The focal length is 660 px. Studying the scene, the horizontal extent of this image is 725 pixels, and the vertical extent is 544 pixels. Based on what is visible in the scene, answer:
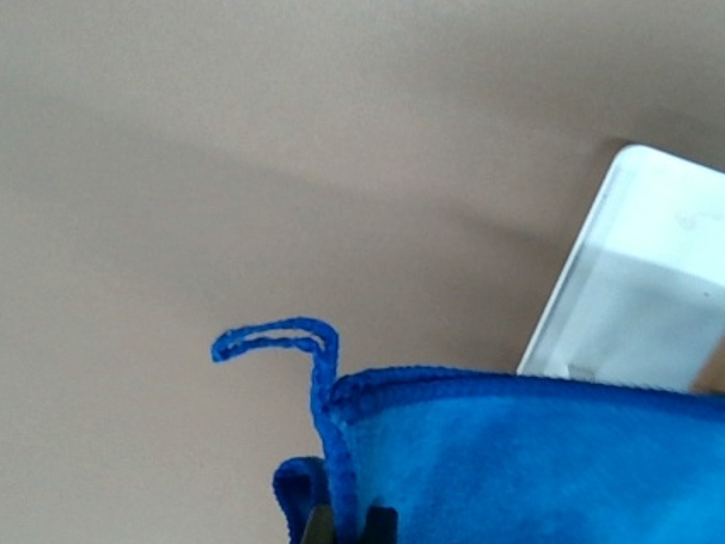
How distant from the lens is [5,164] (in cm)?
37.5

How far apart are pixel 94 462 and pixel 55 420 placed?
0.125ft

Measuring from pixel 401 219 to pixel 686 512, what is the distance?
0.192m

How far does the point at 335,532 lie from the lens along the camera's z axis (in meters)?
0.143

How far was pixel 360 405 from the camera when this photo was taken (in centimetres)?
14.7

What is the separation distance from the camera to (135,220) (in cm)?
37.1

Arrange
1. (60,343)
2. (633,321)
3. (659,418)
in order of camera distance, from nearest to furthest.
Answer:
(659,418) < (633,321) < (60,343)

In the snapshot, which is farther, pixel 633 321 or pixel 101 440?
pixel 101 440

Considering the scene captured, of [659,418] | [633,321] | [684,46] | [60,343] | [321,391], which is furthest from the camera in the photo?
[60,343]

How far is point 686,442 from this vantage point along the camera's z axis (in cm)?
19.1

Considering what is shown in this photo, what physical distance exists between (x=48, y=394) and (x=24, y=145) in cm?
15.8

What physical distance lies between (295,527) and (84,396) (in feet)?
0.984

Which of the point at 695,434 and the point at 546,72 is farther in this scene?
the point at 546,72

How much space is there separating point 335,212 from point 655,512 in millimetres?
211

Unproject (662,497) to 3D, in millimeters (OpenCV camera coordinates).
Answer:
(93, 70, 196)

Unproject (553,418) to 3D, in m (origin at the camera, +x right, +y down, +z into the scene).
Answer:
(0.053, 0.040, 0.177)

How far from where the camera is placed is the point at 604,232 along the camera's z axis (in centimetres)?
31.4

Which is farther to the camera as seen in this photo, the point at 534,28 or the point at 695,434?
the point at 534,28

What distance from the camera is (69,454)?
44.0 centimetres

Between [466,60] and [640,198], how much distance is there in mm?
103

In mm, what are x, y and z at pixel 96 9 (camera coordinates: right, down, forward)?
(-129, -127, 336)

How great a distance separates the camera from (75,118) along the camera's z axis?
0.358 m

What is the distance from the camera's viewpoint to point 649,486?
19.3 cm
